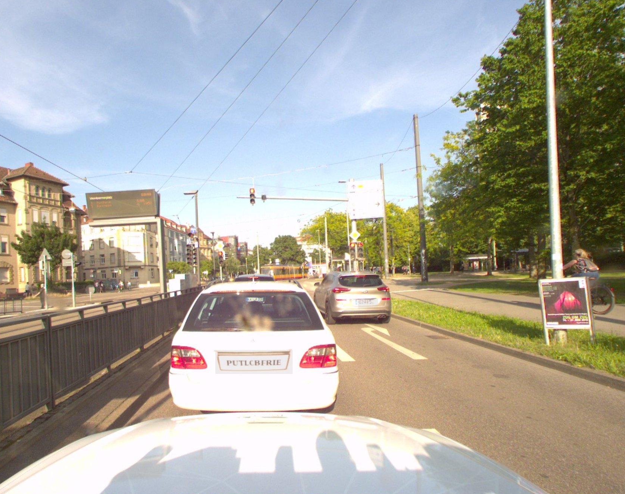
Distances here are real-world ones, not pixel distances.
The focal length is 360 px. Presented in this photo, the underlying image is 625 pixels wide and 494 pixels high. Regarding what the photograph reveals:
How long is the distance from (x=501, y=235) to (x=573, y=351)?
41.5ft

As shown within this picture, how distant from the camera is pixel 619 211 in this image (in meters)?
17.9

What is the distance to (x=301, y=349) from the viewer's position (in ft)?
11.1

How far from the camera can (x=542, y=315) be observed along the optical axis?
7.29 m

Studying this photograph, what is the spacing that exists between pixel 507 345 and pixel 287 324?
5.62 m

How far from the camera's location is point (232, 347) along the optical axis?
3232 mm

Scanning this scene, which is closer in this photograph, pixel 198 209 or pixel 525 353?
pixel 525 353

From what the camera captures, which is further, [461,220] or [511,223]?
[461,220]

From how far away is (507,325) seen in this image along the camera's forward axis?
913 cm

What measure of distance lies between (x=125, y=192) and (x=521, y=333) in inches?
368

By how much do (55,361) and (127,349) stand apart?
2087 mm

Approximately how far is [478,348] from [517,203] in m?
10.3

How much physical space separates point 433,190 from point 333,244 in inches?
1701

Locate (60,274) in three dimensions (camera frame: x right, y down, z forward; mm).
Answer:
(-35647, 3664, 45898)

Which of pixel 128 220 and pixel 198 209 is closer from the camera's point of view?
pixel 128 220

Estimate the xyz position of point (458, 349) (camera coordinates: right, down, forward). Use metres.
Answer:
(2.78, 2.03, 7.60)

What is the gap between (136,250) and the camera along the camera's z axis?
230 ft

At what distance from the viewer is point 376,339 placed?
8.64m

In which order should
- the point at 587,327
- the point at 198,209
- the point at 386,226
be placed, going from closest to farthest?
the point at 587,327, the point at 198,209, the point at 386,226

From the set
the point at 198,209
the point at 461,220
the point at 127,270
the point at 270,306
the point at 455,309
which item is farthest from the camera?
the point at 127,270

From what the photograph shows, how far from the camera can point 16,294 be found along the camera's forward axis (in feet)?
119

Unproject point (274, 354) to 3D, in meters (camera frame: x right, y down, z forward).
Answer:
(-0.40, 1.05, 3.49)

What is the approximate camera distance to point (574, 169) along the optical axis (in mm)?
14433
